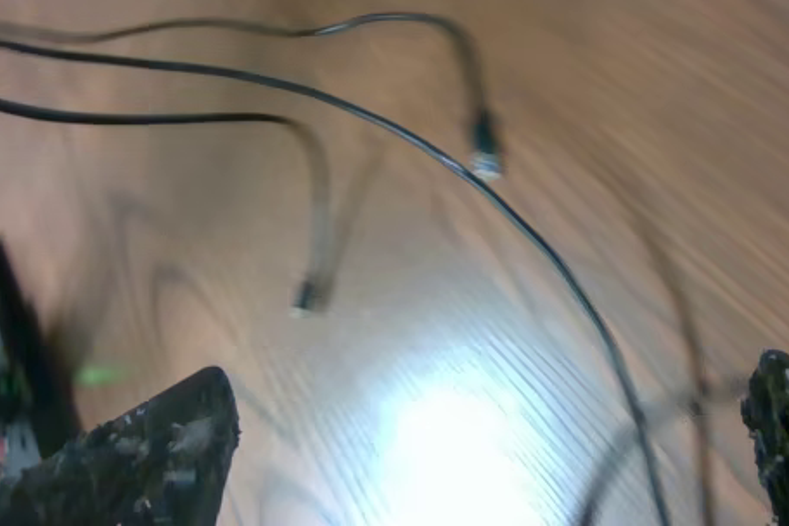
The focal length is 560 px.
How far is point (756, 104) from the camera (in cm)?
28.3
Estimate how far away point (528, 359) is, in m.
0.32
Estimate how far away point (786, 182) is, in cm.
27.1
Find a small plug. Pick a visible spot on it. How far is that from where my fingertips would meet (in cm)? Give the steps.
Where the fingertips would meet: pixel (474, 418), depth ≈ 9.5 cm
Small plug: pixel (487, 163), depth ≈ 34.8 cm
Forward = object depth − fingertip depth = 34.8 − 9.5 = 25.3 cm
Right of the fingertips ≈ 0.7 cm
Down from the fingertips ≈ -6.5 cm
Distance = √(forward² + right² + down²) = √(25.3² + 0.7² + (-6.5)²) = 26.1 cm
